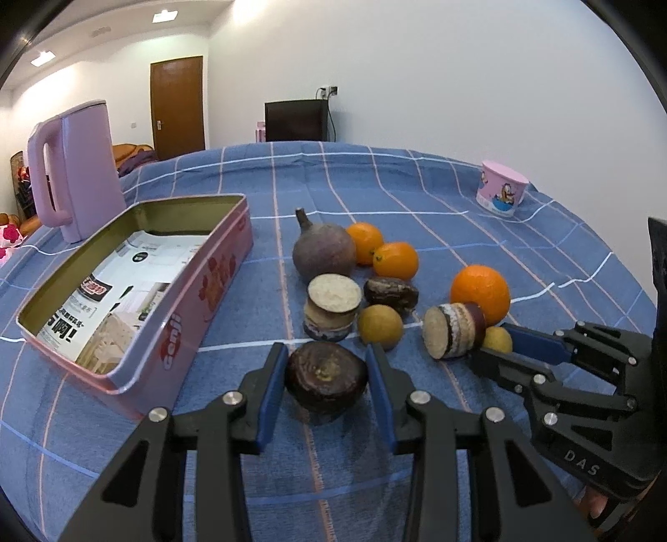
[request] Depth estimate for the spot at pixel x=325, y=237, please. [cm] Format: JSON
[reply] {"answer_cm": 17.4}
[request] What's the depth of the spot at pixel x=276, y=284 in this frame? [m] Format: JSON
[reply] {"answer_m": 0.194}
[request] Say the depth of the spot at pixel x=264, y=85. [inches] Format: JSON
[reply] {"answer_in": 74.3}
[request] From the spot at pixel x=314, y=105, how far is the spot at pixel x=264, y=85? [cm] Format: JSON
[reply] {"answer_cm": 109.1}
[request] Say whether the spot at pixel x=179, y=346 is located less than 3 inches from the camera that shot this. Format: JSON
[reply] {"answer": false}
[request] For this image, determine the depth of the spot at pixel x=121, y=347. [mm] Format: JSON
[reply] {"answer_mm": 132}
